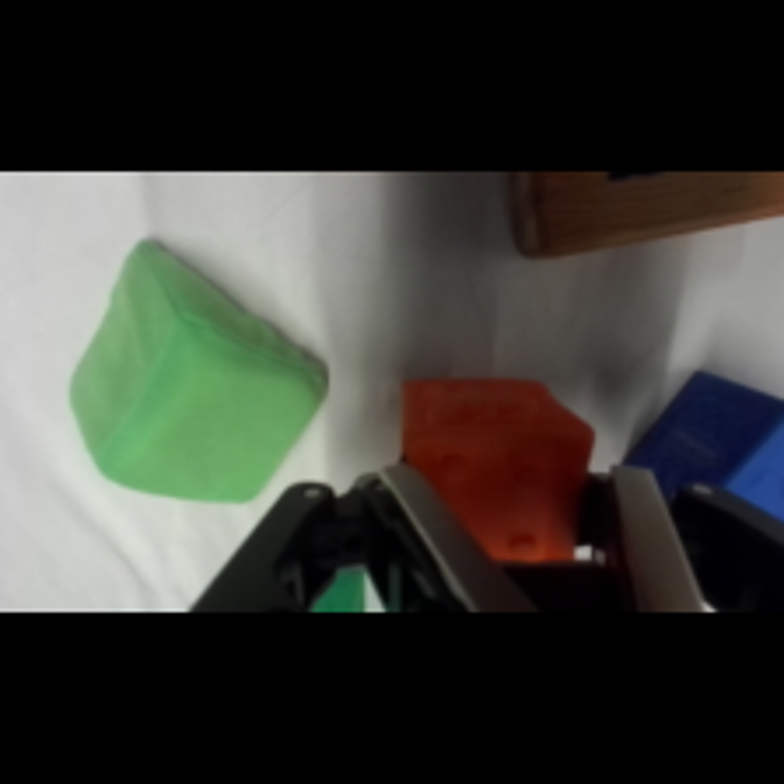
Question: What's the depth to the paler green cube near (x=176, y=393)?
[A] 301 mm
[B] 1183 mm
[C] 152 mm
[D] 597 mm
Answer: C

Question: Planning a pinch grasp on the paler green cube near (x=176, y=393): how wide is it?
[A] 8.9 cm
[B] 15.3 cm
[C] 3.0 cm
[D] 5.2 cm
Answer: A

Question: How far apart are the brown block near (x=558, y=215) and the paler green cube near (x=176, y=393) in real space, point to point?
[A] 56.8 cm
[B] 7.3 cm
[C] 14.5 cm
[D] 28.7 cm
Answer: C

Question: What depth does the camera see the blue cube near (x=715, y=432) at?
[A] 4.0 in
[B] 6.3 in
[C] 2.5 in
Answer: B

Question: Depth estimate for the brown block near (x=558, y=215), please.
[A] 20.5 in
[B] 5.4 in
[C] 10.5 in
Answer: B

